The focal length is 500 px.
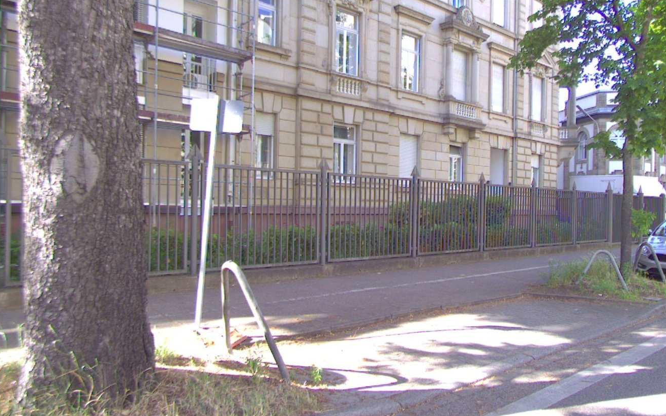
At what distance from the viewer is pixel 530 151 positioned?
956 inches

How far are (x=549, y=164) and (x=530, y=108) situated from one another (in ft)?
10.2

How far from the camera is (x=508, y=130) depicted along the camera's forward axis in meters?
23.1

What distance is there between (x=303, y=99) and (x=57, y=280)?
45.0ft

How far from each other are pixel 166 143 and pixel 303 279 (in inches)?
264

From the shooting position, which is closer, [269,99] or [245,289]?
[245,289]

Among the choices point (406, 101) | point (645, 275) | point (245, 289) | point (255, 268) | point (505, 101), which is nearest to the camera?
point (245, 289)

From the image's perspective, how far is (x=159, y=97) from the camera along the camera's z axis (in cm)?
1378

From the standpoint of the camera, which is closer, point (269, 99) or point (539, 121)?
point (269, 99)

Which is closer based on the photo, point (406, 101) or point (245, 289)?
point (245, 289)

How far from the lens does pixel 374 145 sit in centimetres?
1805

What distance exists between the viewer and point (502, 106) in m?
23.4

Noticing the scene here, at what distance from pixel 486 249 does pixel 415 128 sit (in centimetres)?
778

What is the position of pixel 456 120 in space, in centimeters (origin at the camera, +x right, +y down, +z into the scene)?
(511, -346, 2036)

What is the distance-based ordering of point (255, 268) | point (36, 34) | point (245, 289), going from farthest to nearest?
point (255, 268) > point (245, 289) > point (36, 34)

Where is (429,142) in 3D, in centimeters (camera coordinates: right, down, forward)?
(393, -255, 2011)

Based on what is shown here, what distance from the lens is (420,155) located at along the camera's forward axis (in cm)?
1992

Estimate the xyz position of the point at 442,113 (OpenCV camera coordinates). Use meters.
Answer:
(4.50, -3.76, 20.41)

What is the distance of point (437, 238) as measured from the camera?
12004 mm

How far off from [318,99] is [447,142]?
6716 millimetres

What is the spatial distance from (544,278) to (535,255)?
173 inches

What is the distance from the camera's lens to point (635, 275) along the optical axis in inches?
380

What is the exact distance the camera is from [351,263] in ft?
33.1
